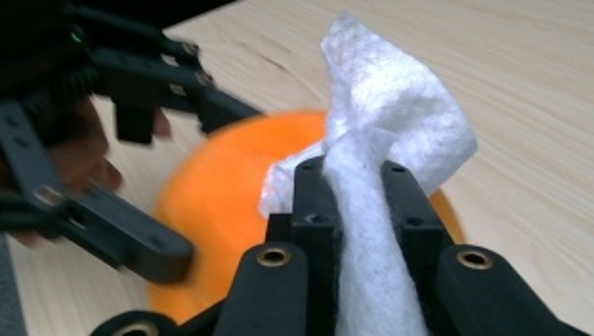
Operator: Depth of point (287, 33) from the viewer? (Unit: m) Format: JSON
Robot: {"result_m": 0.462}
Operator: If you stretched a string from point (503, 90) straight to point (54, 272), how long would it be? (Unit: m) Format: JSON
Robot: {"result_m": 0.353}
Operator: distance camera point (556, 50)
(Unit: m) Format: JSON
Robot: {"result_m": 0.366}
Operator: Of the two, point (503, 90) and point (531, 170), which is closest to the camera? Format: JSON
Robot: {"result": "point (531, 170)"}
Operator: How much distance separates the camera from point (237, 62)? (Unit: m) Format: JSON
Robot: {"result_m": 0.429}
Operator: Tell me how far into the scene point (426, 247) sits, measured from the camera. (Unit: m) Format: JSON
Robot: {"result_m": 0.076}
Operator: What's the distance from my viewpoint to point (54, 272)? (Unit: m) Format: JSON
Robot: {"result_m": 0.263}
